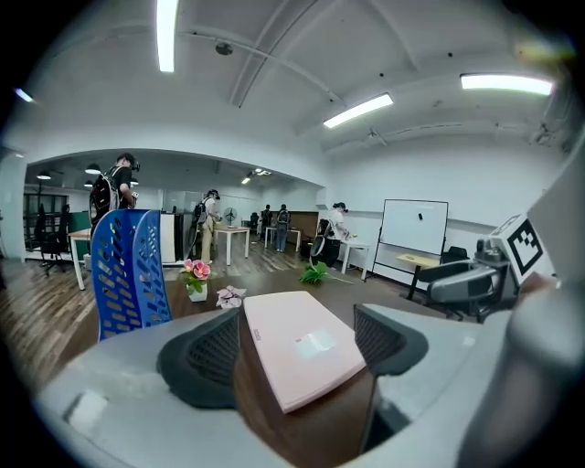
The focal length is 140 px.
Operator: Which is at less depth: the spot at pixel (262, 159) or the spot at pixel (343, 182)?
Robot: the spot at pixel (262, 159)
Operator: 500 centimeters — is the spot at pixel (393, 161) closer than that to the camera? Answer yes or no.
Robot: yes
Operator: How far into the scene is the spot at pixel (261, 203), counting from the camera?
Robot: roughly 579 centimeters
